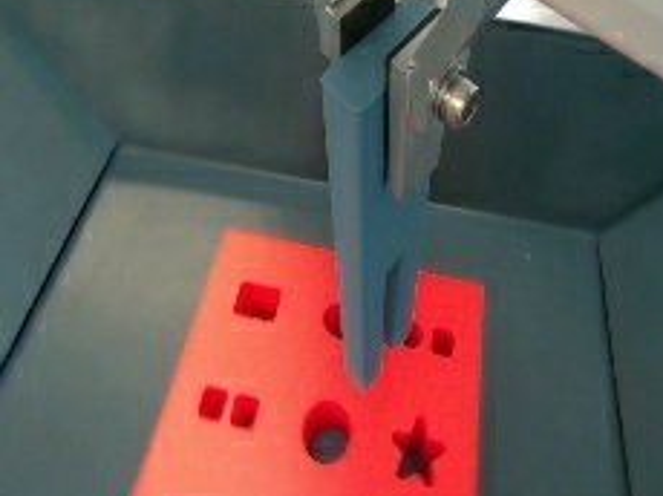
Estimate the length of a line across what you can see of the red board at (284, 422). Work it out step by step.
Physical span ≈ 23.1 cm
Endpoints: (160, 419), (477, 429)
Apparent span = √((477 − 160)² + (429 − 419)²) = 317 px
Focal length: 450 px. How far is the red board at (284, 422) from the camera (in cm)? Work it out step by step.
Depth = focal length × physical span ÷ apparent span = 450 × 23.1 ÷ 317 = 32.8 cm
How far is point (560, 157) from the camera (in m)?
0.428
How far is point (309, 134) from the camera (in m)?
0.467
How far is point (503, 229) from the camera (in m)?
0.469
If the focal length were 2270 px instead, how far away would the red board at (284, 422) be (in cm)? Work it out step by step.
Depth = focal length × physical span ÷ apparent span = 2270 × 23.1 ÷ 317 = 165.4 cm
